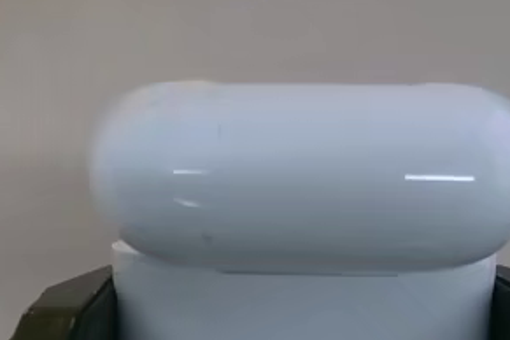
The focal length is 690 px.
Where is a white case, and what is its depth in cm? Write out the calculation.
Position in the image: (309, 288)
Endpoints: (112, 269), (494, 272)
Size in the image = √((494 − 112)² + (272 − 269)²) = 382 px
Real size ≈ 4.8 cm
Depth = focal length × real size ÷ size in the image = 690 × 4.8 ÷ 382 = 8.7 cm
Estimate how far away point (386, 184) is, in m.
0.07
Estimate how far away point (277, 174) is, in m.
0.07
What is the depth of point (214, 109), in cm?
7.8
